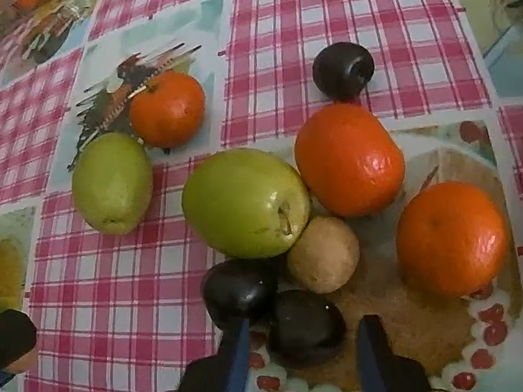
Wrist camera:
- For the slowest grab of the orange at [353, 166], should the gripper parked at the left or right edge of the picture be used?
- left
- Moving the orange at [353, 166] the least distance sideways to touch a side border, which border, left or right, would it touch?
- right
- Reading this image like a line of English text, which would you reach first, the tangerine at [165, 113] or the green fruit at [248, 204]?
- the tangerine
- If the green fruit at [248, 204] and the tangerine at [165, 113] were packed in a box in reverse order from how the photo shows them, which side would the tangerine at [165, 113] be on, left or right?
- right
